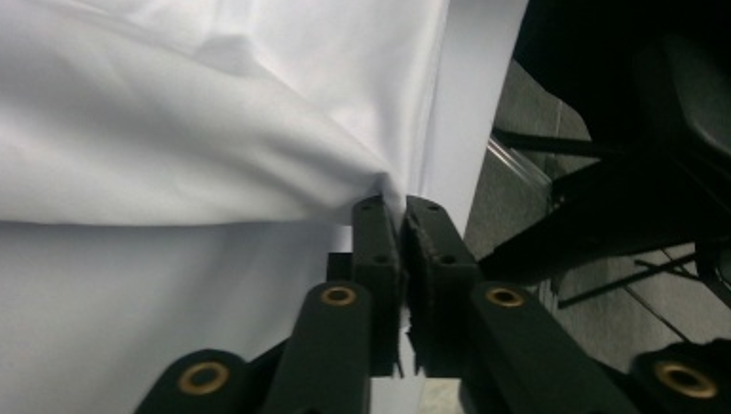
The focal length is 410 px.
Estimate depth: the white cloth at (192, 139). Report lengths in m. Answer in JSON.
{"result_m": 0.102}

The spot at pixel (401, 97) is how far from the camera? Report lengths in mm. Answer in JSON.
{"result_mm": 158}

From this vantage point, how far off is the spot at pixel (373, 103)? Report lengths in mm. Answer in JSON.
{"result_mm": 157}

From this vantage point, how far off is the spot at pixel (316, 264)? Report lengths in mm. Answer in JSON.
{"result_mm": 129}

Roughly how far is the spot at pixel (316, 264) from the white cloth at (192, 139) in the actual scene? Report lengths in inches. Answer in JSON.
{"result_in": 2.1}

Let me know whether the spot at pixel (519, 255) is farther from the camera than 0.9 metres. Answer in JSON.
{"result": false}

